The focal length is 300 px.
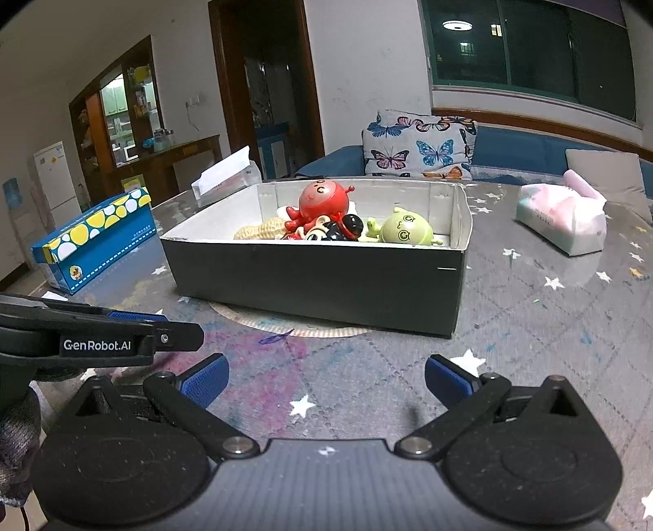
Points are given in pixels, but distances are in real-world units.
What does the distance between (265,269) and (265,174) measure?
326.3 cm

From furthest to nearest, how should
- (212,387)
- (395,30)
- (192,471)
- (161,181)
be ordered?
(161,181), (395,30), (212,387), (192,471)

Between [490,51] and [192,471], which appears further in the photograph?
[490,51]

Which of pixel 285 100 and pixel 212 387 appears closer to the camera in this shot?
pixel 212 387

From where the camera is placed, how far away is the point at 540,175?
4.743 ft

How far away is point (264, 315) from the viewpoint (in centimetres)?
26.8

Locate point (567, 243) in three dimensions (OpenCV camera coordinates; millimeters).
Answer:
(292, -48, 280)

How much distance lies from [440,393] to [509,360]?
11.1 cm

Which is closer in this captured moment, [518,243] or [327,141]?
[518,243]

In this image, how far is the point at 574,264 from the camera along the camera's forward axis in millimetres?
269

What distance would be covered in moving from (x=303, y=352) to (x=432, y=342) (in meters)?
0.10

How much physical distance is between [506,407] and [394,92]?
2167mm

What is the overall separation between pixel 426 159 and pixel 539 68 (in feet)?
5.68

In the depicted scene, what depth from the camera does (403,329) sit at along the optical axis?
0.739 feet

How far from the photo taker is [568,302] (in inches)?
8.72

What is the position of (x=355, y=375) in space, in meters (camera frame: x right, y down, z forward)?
(0.020, 0.063, 0.200)

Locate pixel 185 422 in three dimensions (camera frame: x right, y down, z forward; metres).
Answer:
(-0.034, 0.033, 0.062)

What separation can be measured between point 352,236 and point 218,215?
7.77 inches

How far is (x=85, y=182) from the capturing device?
10.285 feet

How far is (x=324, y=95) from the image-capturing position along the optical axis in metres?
1.89

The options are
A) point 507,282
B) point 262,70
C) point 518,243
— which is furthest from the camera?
point 262,70

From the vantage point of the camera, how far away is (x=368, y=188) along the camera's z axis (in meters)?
0.36

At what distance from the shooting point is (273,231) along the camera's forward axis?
0.32 meters
